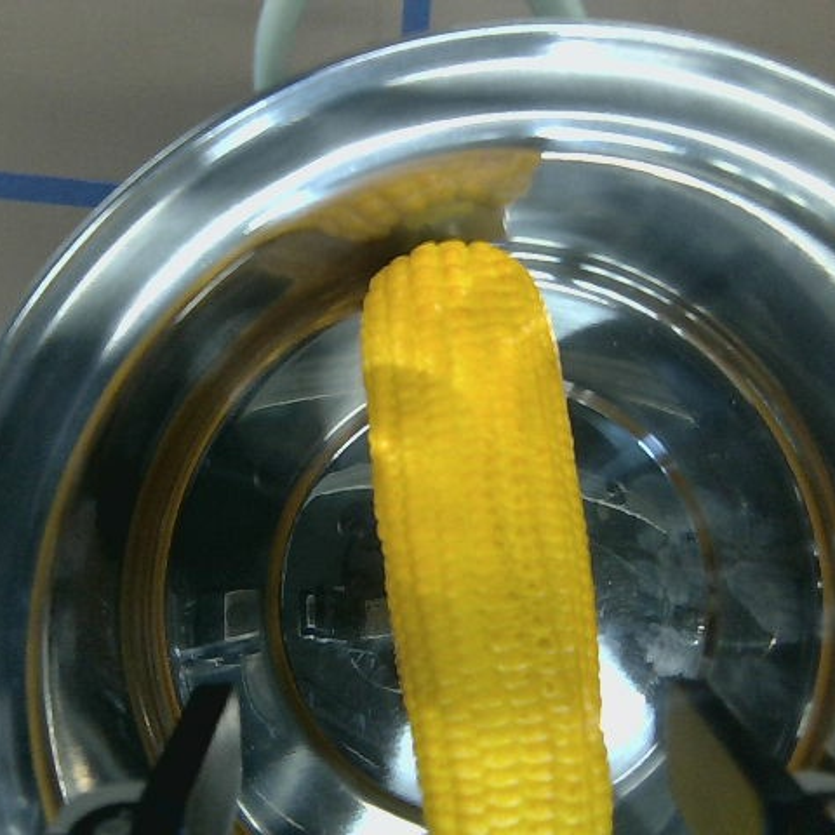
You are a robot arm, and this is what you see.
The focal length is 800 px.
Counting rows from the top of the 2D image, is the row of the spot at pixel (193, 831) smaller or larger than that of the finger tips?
Larger.
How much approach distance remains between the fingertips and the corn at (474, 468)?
0.027 meters.
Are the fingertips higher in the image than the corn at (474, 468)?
No.
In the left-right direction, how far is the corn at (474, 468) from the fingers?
Right by 0.008 meters.
